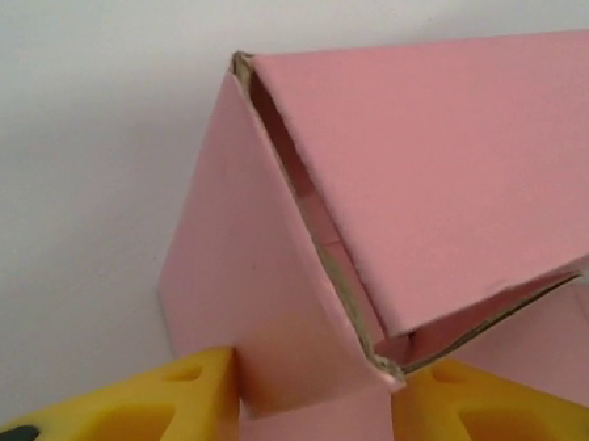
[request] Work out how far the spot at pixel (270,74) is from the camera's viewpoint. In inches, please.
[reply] 2.8 in.
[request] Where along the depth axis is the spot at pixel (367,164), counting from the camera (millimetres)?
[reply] 66 mm.
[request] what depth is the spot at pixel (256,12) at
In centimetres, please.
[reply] 20.8 cm.
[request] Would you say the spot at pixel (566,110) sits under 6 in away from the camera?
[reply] Yes.
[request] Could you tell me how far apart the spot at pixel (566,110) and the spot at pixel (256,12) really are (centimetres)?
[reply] 15.2 cm.
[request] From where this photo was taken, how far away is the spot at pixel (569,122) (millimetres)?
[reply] 86 mm.
